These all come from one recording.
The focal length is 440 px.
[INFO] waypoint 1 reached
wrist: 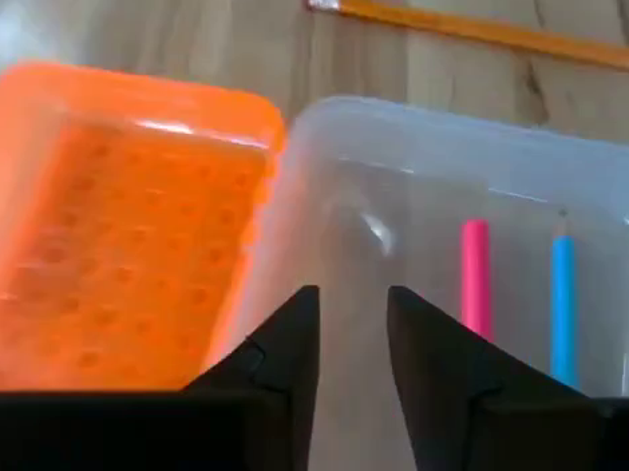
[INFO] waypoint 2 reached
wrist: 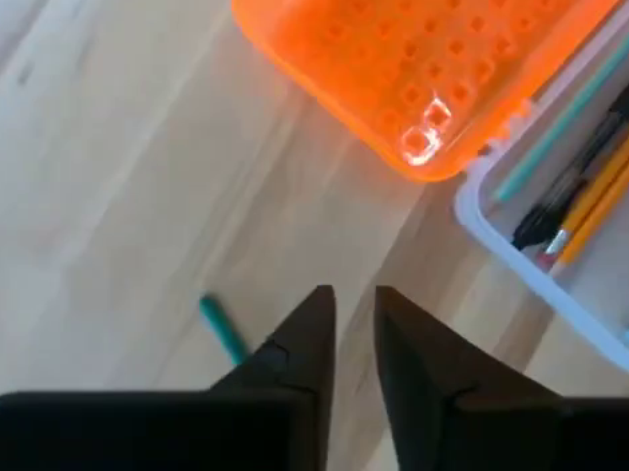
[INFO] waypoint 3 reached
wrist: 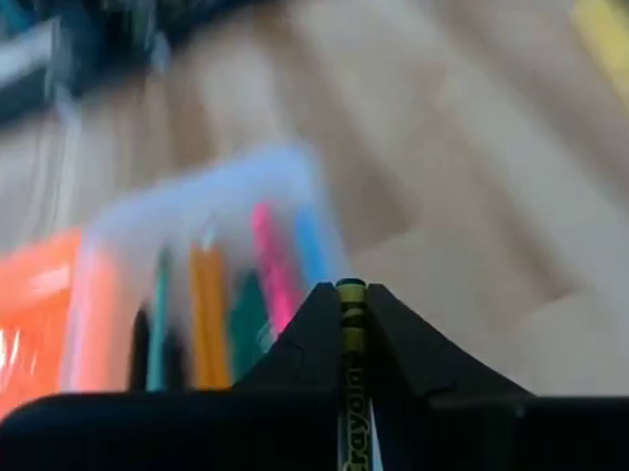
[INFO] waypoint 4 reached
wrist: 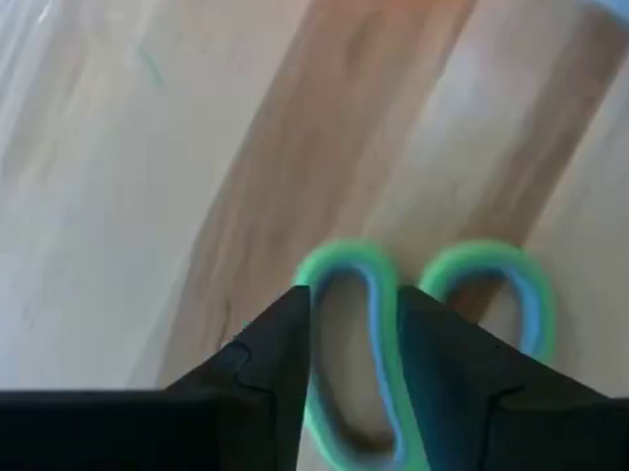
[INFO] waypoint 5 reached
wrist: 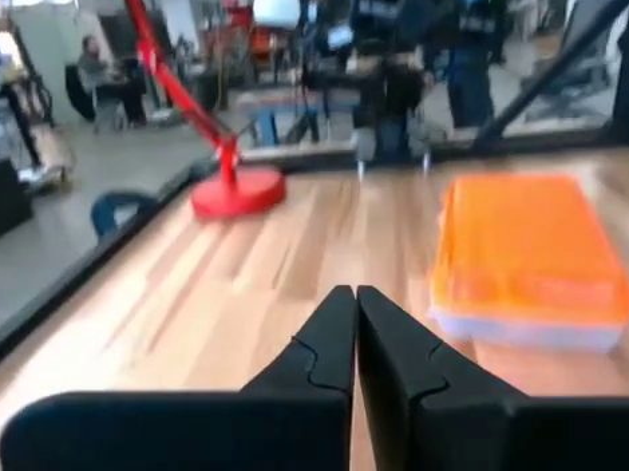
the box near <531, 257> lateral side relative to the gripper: right
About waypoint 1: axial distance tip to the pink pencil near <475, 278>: 4.1 cm
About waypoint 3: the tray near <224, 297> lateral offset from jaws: 6.1 cm to the left
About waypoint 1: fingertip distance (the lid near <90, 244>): 13.2 cm
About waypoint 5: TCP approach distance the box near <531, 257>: 20.1 cm
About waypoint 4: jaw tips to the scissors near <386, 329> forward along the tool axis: 0.7 cm
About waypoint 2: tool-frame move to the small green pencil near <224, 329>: 5.7 cm to the left / 6.1 cm down / 8.6 cm forward
